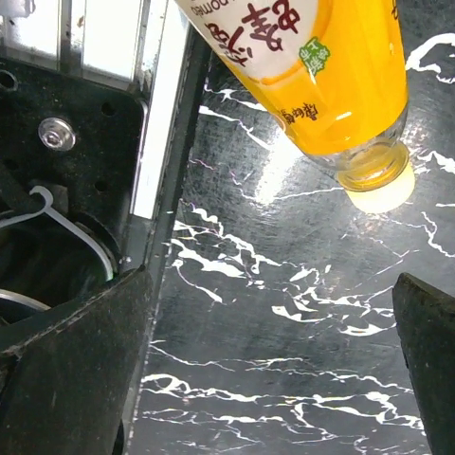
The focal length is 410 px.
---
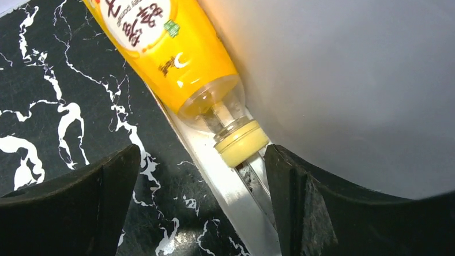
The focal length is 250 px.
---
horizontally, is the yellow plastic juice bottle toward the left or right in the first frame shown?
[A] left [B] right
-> [B] right
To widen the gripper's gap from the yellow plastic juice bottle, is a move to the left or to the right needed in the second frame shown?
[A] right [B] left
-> [A] right
